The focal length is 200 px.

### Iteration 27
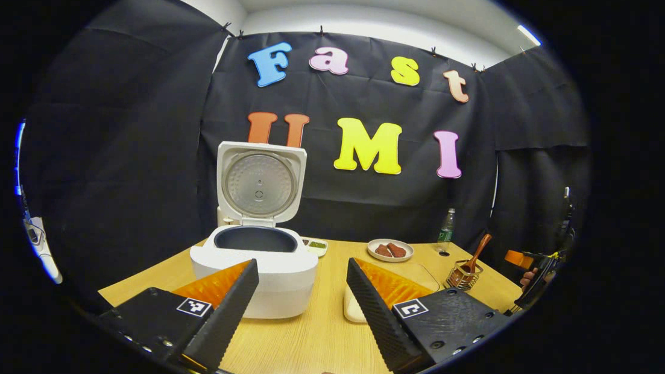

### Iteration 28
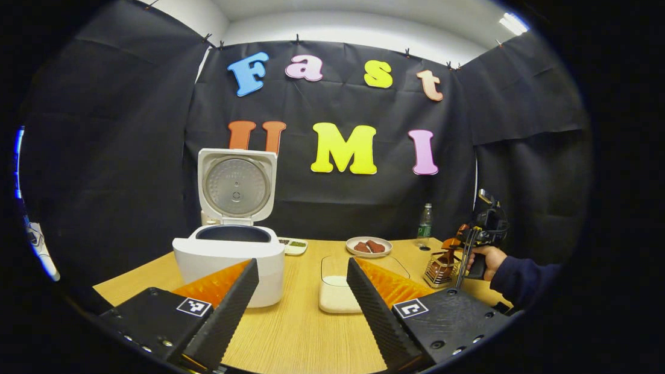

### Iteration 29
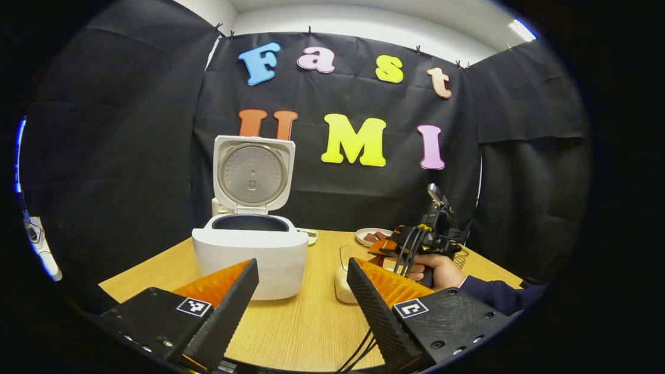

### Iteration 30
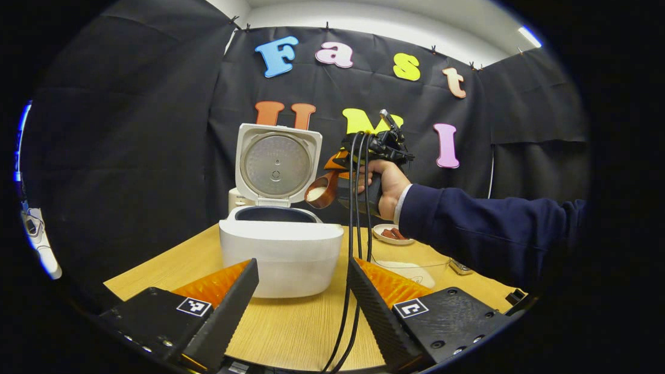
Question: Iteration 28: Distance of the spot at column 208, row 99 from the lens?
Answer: About 0.831 metres.

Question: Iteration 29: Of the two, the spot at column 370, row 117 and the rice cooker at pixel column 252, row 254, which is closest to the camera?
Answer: The rice cooker at pixel column 252, row 254.

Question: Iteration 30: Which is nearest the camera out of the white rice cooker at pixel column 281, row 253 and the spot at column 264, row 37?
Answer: The white rice cooker at pixel column 281, row 253.

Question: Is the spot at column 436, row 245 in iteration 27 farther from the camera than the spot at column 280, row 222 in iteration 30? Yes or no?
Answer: Yes.

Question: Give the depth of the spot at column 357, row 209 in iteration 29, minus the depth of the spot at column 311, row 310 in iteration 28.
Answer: 0.632 metres.

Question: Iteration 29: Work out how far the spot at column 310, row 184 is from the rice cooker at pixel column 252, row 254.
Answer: About 0.685 metres.

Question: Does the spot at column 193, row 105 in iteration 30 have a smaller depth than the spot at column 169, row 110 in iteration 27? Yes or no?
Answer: No.

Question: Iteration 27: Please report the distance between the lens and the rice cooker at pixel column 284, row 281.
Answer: About 0.258 metres.

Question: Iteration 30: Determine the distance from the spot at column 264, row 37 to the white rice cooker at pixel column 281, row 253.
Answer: About 1.358 metres.

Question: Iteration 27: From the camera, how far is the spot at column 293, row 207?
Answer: About 0.532 metres.

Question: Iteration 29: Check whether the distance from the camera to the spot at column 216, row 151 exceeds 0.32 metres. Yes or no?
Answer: Yes.

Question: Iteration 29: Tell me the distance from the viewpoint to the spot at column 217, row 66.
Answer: About 0.781 metres.

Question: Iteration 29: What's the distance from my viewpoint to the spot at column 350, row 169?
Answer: About 0.962 metres.

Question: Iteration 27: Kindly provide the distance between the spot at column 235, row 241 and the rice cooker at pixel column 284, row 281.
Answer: About 0.240 metres.

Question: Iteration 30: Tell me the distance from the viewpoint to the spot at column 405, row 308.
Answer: About 0.070 metres.

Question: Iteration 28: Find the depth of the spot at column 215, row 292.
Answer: About 0.082 metres.

